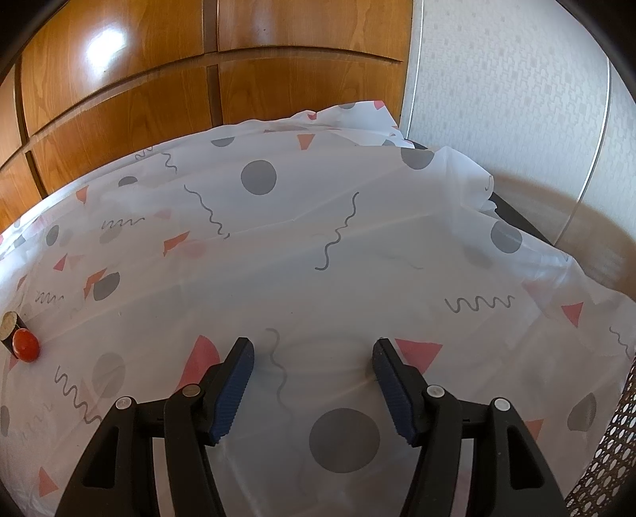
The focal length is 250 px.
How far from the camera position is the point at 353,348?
12.4 centimetres

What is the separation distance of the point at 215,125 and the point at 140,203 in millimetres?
214

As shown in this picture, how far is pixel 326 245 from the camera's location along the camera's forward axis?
0.173 meters

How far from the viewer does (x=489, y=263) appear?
17.0 centimetres

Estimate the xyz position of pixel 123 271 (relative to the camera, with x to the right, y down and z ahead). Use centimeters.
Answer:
(-15.4, -0.5, 15.6)

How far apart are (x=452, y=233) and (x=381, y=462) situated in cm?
18.7

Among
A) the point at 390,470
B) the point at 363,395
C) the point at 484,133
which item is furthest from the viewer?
the point at 484,133

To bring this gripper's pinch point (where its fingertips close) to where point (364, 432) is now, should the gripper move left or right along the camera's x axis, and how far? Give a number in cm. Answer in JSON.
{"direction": "right", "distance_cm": 2.2}

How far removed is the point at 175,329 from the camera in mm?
127

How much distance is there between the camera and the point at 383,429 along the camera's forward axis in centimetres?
9.4

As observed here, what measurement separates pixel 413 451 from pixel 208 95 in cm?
47.9

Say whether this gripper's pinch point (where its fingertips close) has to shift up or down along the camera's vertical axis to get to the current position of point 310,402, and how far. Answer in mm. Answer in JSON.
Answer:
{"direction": "down", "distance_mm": 22}

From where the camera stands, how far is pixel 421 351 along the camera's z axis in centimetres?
12.2

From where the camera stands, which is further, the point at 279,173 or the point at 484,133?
the point at 484,133

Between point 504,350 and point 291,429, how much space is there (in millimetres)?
136

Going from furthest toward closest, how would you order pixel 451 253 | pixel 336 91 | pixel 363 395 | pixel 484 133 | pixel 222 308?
pixel 336 91 > pixel 484 133 > pixel 451 253 > pixel 222 308 > pixel 363 395

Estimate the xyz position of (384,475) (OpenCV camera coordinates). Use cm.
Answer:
(3.2, 8.7, 7.8)

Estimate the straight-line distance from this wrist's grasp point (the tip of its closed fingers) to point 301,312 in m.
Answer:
0.020

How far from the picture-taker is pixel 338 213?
19.6 centimetres

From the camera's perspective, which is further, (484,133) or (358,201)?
(484,133)

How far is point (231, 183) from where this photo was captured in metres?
0.196

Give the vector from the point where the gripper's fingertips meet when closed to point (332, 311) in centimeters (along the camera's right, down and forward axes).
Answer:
(1.0, -1.7, 1.0)

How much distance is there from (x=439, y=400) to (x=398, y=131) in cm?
39.5

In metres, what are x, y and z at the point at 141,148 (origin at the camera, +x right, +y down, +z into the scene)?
(-0.290, -0.219, 0.296)

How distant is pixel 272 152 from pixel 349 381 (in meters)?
0.258

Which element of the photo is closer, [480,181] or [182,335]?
[182,335]

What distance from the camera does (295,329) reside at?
5.16 inches
